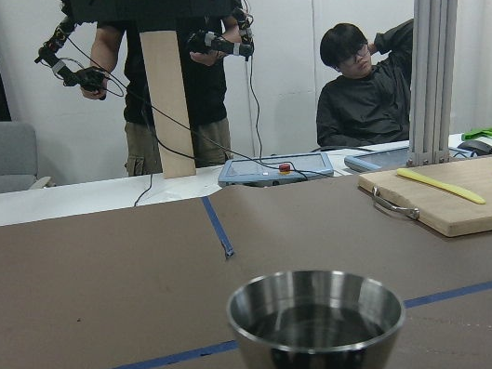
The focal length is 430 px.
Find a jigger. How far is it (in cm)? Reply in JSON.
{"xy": [316, 331], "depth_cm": 21.0}
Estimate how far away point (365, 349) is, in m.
0.156
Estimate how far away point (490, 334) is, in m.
0.310
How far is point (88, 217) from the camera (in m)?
0.635
